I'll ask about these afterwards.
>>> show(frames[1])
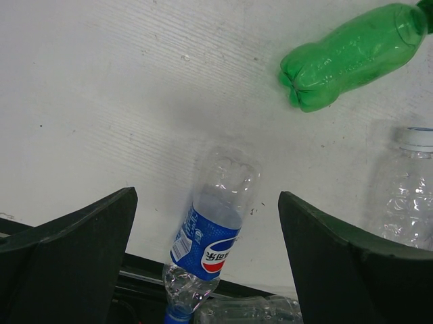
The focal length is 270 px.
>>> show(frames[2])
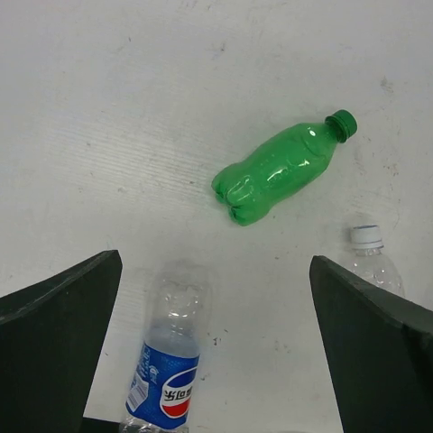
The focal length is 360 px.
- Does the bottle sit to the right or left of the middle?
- Right.
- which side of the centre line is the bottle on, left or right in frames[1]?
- Right.
